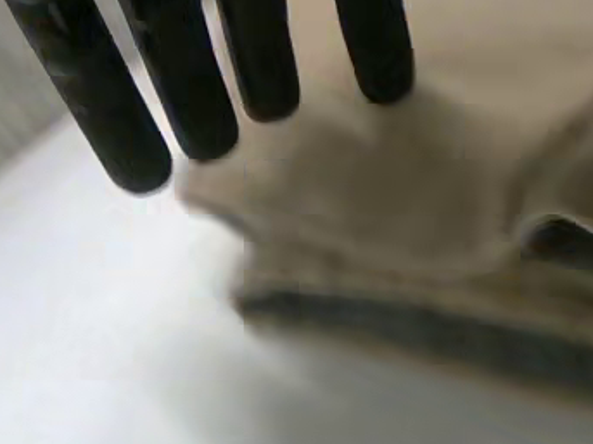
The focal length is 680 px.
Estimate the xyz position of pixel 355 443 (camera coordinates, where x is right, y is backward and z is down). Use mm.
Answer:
(19, -215, 71)

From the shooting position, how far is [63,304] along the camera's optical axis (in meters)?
0.356

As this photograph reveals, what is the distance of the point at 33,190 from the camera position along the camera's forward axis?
56.4 cm

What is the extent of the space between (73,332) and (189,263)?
0.062 m

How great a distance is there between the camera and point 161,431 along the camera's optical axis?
253 millimetres

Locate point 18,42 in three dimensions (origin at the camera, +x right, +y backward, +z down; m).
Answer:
(-0.254, -0.651, -0.165)

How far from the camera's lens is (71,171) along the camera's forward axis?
1.811ft

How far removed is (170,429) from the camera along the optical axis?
252mm

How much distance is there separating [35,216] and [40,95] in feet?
0.652

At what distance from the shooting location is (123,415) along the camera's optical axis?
26.9cm

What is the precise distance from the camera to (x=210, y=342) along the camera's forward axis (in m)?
0.283

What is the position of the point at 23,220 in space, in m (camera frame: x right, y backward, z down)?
(-0.201, -0.522, -0.001)

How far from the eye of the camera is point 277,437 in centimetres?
22.9

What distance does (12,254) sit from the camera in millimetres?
473
